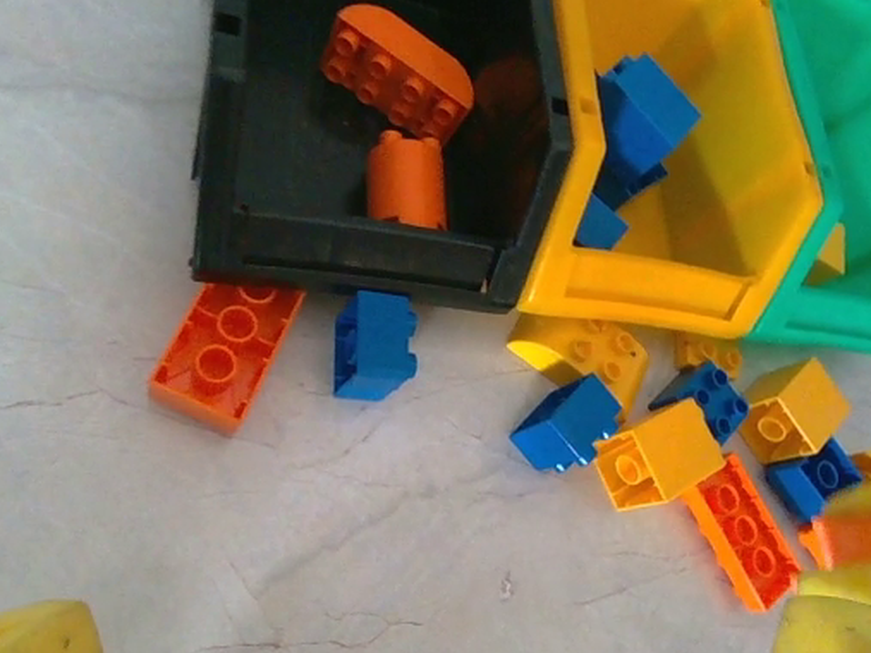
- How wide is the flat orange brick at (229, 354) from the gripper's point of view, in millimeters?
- 32 mm.
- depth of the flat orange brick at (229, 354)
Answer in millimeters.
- 223 mm.
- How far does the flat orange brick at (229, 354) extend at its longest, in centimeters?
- 4.9 cm.
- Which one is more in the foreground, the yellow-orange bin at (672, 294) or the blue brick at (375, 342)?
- The blue brick.
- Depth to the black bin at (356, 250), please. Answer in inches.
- 9.2 in.
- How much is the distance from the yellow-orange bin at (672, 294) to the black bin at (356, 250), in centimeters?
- 13.7 cm.
